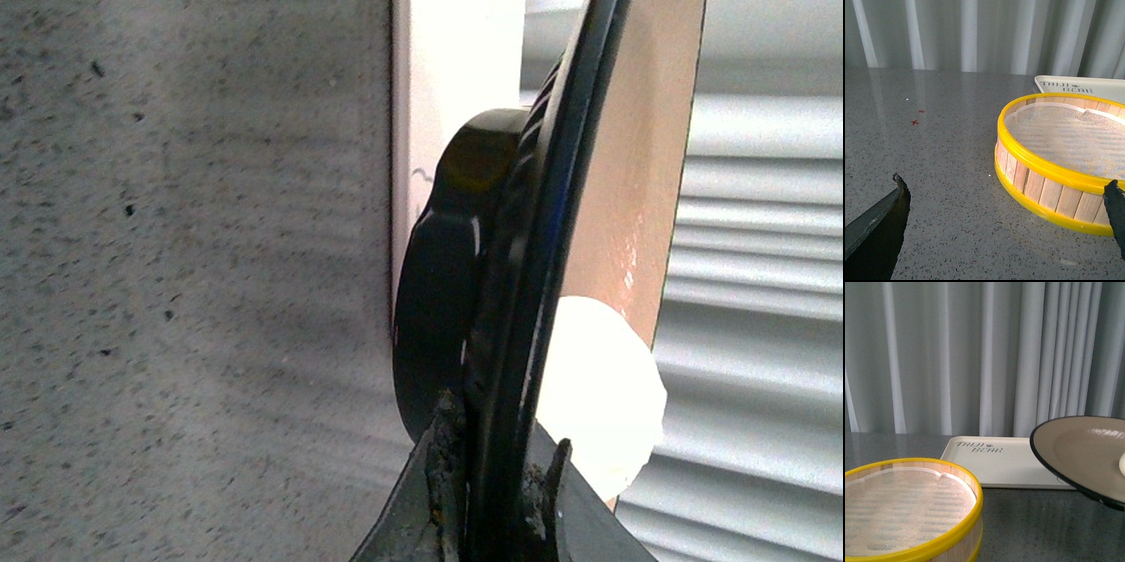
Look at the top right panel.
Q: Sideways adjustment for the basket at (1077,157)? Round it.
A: 11 cm right
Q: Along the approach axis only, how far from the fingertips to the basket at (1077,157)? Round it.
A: 16 cm
